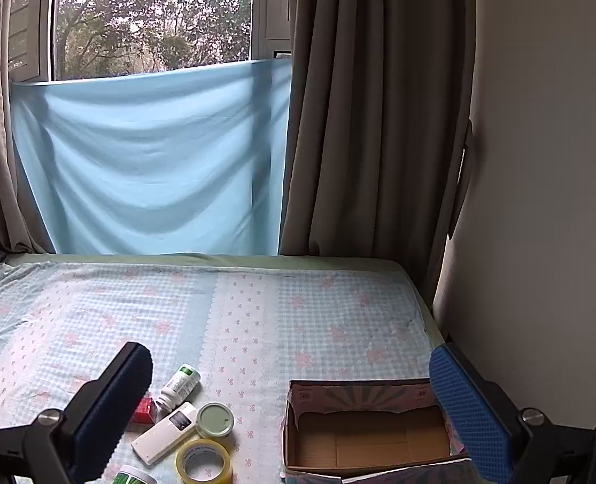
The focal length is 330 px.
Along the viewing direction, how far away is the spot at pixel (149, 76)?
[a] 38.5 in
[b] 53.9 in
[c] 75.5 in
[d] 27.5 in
a
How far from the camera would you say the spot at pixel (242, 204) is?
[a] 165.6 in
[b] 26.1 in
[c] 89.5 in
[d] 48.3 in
d
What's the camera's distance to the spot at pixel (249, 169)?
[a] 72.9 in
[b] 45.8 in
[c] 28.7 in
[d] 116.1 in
b
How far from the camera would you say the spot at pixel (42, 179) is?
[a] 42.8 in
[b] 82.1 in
a
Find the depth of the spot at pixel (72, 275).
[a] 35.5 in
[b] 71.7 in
a
